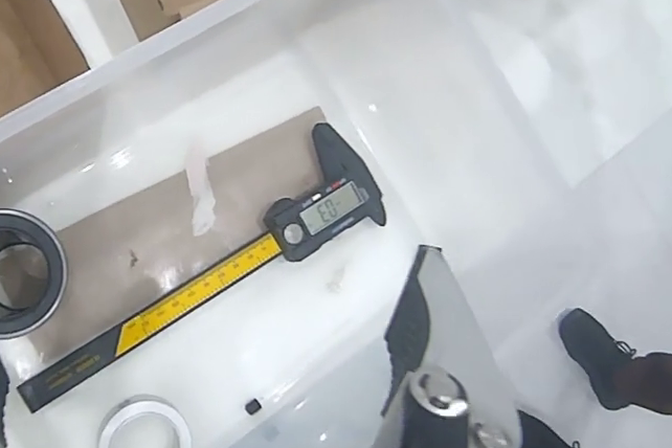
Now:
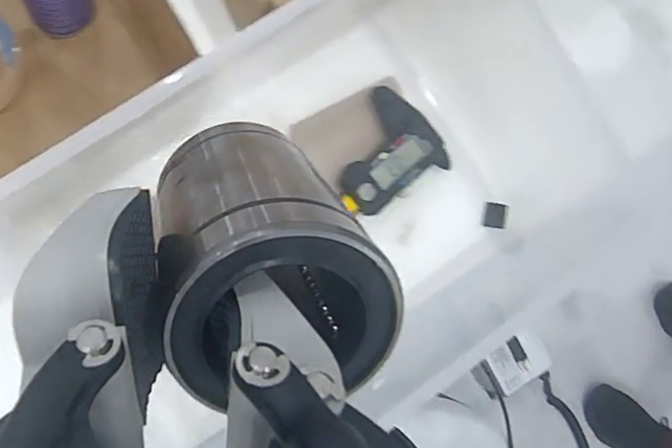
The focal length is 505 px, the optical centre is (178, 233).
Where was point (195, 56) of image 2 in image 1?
[83, 72]
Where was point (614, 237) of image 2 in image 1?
[561, 287]
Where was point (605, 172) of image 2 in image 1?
[547, 214]
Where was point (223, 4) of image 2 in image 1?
[129, 21]
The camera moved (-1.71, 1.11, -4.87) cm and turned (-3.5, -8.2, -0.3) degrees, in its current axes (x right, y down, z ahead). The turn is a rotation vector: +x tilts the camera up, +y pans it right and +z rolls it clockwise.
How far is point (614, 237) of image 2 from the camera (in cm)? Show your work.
Match in image 1: (561, 287)
Lens distortion: too large to triangulate
Depth ≈ 25.1 cm
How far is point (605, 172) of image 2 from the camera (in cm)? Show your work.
Match in image 1: (547, 214)
Lens distortion: too large to triangulate
Depth ≈ 25.8 cm
